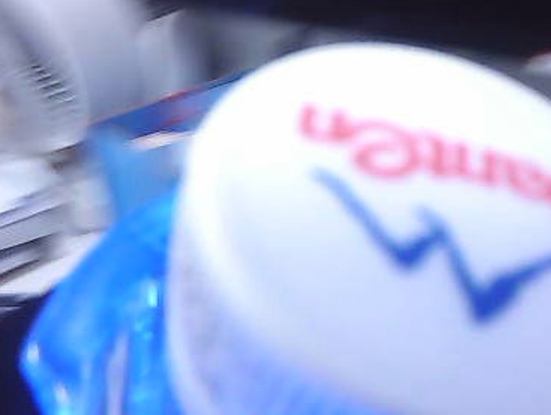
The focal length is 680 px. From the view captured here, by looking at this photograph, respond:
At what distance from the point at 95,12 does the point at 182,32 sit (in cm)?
7.8

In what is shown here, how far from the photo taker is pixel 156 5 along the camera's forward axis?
602mm

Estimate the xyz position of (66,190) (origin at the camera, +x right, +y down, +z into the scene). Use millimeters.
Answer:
(-218, -18, 735)

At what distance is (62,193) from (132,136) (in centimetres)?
16.3

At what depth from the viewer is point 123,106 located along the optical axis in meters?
0.670

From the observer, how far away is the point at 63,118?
689 millimetres

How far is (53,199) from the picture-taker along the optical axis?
72.3cm

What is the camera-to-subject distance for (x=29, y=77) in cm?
69.1

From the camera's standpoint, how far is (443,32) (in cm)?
44.6

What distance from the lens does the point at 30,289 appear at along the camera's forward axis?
1.947ft

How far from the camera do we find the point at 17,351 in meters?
0.490

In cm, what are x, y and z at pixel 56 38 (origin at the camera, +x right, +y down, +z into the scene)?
(-19.2, -14.9, 61.9)

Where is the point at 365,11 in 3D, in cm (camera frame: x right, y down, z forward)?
(6.2, -13.5, 46.9)

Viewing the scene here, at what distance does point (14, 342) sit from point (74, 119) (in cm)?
25.6

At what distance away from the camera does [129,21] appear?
648 millimetres
